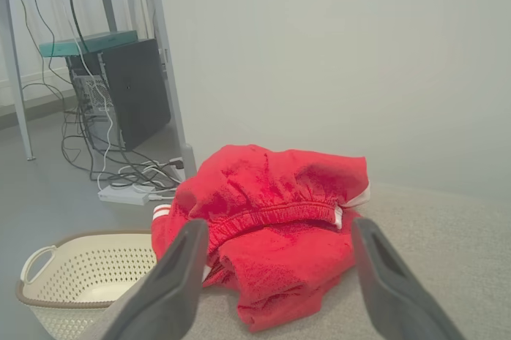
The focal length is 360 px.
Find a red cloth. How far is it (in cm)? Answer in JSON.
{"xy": [273, 197], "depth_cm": 30.4}
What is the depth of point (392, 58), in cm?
69.3
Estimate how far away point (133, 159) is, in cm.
140.2
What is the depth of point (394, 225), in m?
0.413
